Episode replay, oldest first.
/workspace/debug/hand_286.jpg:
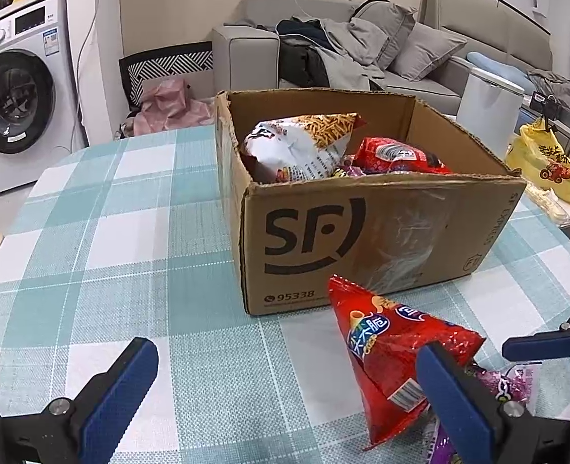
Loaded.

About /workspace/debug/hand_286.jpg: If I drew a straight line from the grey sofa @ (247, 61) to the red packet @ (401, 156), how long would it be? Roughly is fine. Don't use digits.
one hundred sixteen centimetres
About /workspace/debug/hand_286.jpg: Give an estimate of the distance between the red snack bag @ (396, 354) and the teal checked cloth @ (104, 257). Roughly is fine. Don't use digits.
twenty-five centimetres
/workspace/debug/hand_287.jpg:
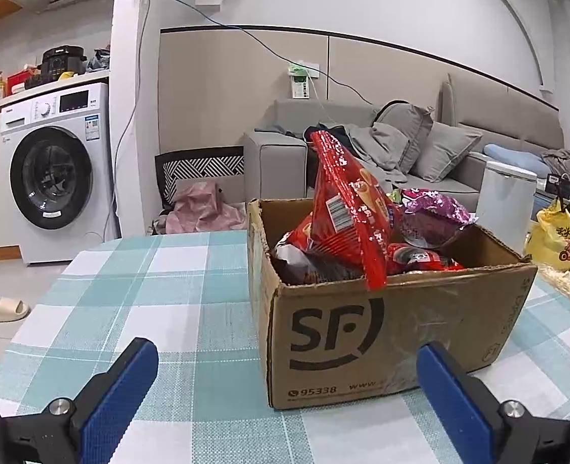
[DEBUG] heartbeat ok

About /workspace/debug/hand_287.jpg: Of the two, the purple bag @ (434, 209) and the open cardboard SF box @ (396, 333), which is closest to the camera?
the open cardboard SF box
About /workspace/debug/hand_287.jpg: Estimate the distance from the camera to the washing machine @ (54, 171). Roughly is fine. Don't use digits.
one hundred twenty-nine centimetres
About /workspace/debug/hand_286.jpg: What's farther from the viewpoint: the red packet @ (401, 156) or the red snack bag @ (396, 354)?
the red packet
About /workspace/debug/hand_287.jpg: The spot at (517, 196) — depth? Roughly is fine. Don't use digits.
fifty-seven centimetres
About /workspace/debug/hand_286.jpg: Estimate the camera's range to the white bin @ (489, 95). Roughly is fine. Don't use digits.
fifty-four centimetres
